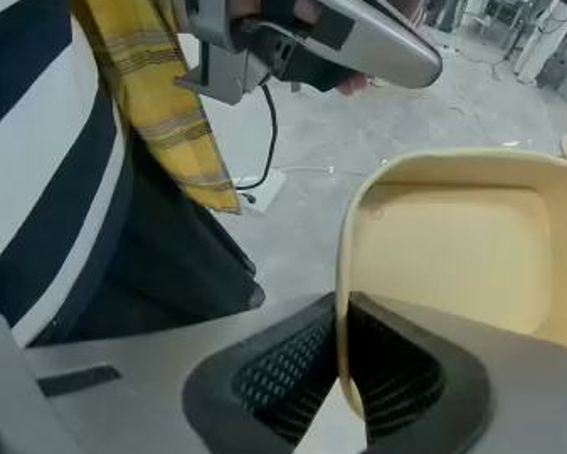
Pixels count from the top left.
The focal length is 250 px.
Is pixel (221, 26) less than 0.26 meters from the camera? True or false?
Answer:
true
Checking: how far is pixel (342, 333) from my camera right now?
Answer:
Its depth is about 10.5 centimeters.
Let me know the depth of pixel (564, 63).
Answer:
It's 134.3 centimeters away.
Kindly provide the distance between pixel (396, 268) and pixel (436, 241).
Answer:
My estimate is 2.9 centimeters.
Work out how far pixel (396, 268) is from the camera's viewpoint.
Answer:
Pixel (396, 268) sits about 13.5 centimeters away.
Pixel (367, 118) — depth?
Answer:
Roughly 133.3 centimeters from the viewpoint.
